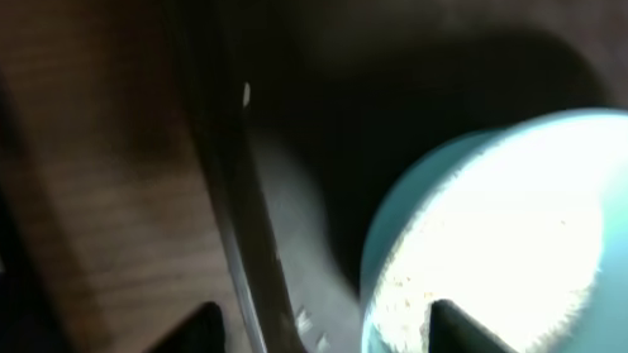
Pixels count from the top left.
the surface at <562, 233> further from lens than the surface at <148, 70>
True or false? true
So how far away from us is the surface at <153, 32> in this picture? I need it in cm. 12.6
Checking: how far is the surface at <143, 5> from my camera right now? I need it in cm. 12.4
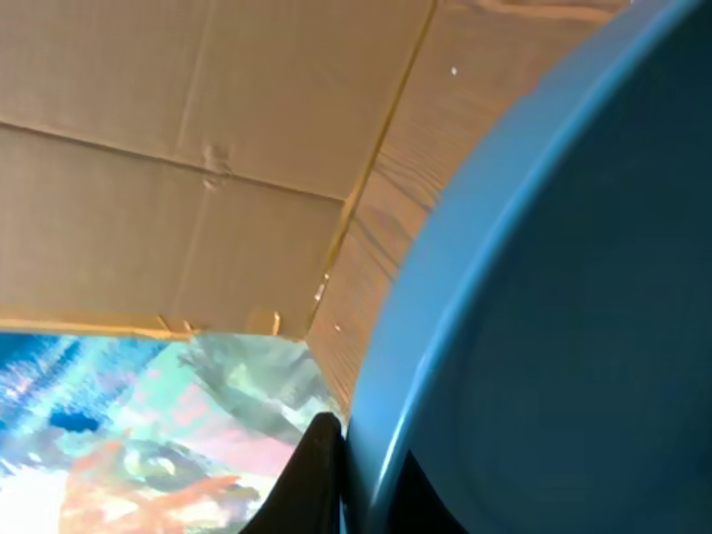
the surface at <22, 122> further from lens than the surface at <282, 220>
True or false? false
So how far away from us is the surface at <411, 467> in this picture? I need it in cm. 6.9
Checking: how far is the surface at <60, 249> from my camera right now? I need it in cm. 49.2
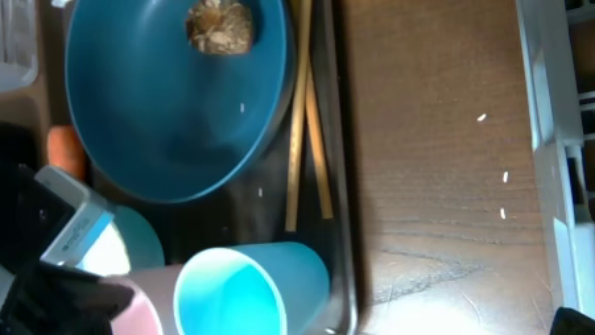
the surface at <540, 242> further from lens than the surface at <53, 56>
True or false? false
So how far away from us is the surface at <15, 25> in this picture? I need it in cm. 43.9
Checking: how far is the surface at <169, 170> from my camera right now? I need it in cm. 35.0
